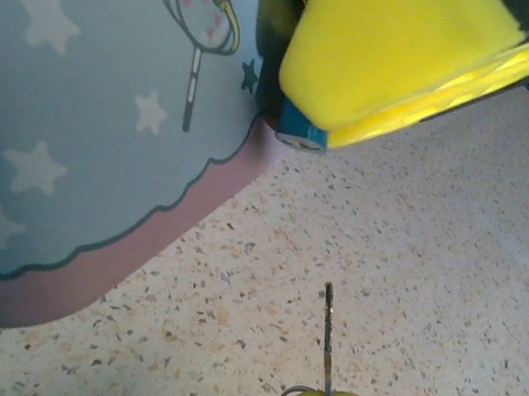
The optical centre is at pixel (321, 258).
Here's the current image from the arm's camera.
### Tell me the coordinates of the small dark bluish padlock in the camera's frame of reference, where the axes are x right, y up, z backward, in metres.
(-0.004, 0.025, -0.087)

